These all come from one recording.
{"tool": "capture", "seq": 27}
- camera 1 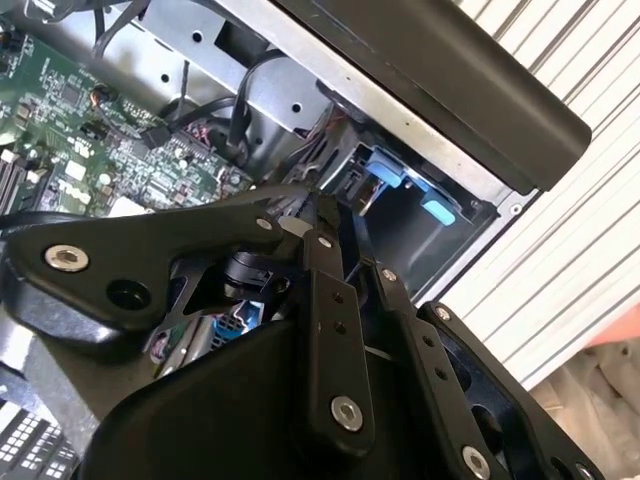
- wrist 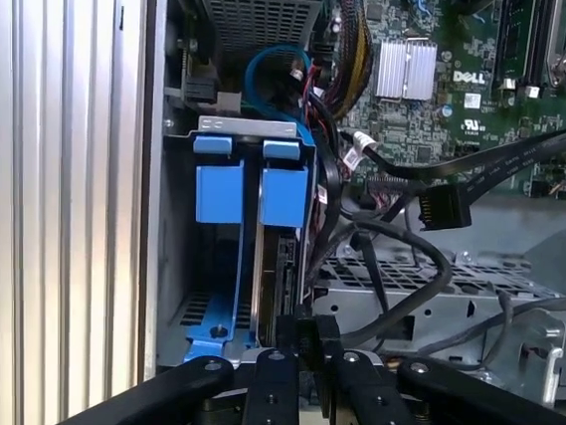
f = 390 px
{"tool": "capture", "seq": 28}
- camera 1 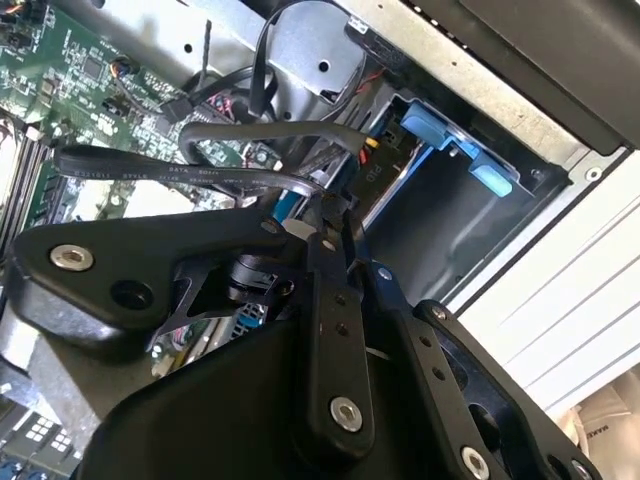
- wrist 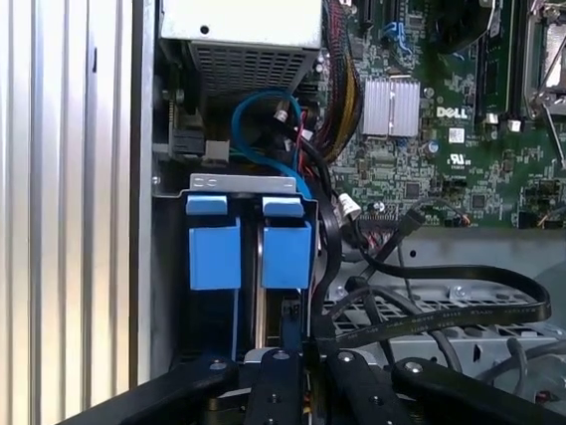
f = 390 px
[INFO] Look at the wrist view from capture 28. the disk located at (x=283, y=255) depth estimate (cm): 16.5
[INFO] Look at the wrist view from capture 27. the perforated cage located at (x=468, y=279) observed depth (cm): 29.4
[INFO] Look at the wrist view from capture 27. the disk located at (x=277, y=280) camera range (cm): 19.0
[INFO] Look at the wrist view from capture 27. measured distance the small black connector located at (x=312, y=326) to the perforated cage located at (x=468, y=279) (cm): 18.9
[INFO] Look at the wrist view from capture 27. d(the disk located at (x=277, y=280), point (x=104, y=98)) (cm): 22.8
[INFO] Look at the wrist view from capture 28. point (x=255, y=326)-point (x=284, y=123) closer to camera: point (x=255, y=326)
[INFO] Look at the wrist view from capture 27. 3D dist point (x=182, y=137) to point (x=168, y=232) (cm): 5.3
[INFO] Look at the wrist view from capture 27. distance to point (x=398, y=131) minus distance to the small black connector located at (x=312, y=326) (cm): 16.2
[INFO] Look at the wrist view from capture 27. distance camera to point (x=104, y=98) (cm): 31.6
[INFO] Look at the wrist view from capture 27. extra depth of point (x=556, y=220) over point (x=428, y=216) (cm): 21.9
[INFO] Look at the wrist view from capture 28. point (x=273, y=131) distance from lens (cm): 23.3
